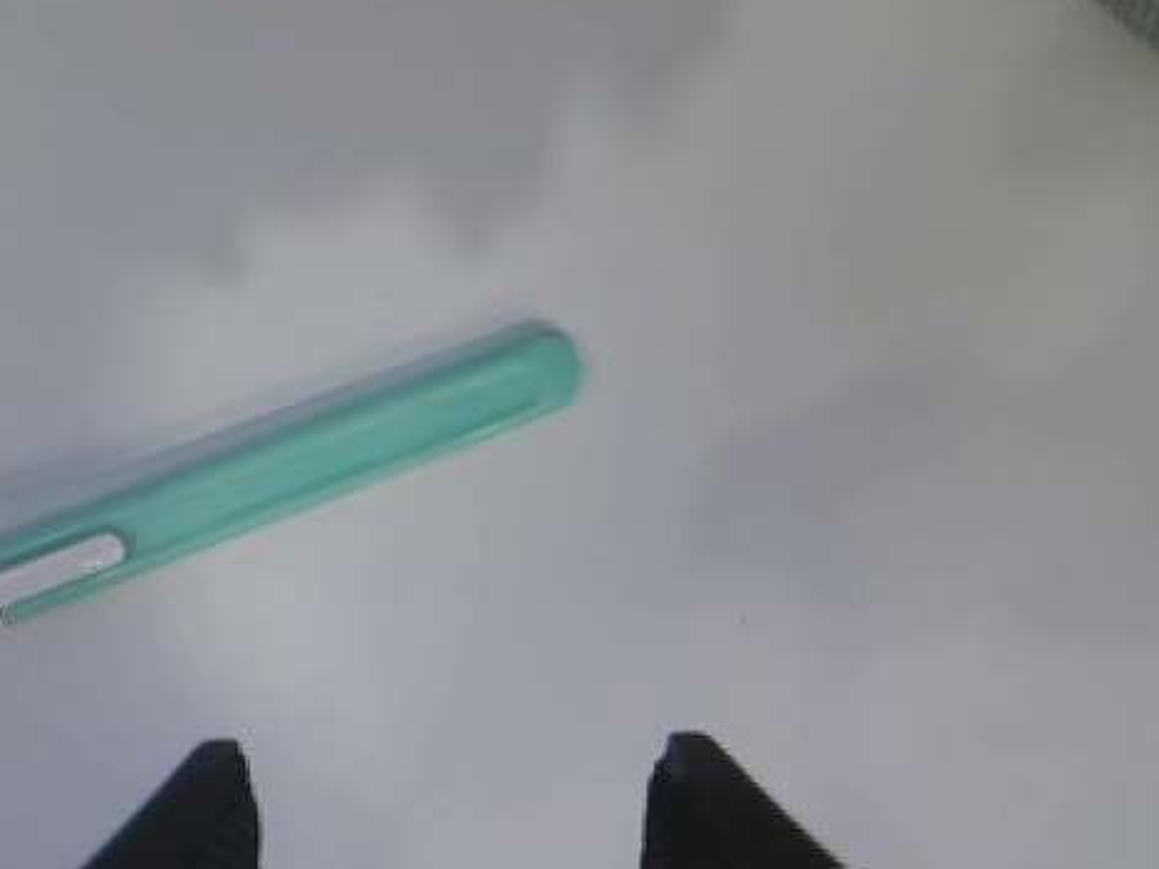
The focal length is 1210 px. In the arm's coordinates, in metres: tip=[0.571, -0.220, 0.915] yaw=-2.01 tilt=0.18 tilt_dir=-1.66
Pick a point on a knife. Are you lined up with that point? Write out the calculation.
Knife: pixel (258, 474)
Going straight down, the gripper lands at: (329, 439)
Offset right in the image: about -0.014 m
Offset up in the image: about -0.005 m
Image right, in the arm's axes = (cos(yaw), sin(yaw)) = (cos(-2.01), sin(-2.01)) = (-0.425, -0.905)
Image up, in the arm's axes = (-sin(yaw), cos(yaw)) = (0.905, -0.425)
Move = offset right * image right + offset up * image up = -0.014 * (-0.425, -0.905) + (-0.005) * (0.905, -0.425) = (0.001, 0.015) m
New position = tip + move = (0.571, -0.220) + (0.001, 0.015) = (0.572, -0.205) m
Distance to move = sqrt(0.001^2 + 0.015^2) = 0.015 m
Lined up (within 0.02 m)? 0.015 < 0.02, so yes
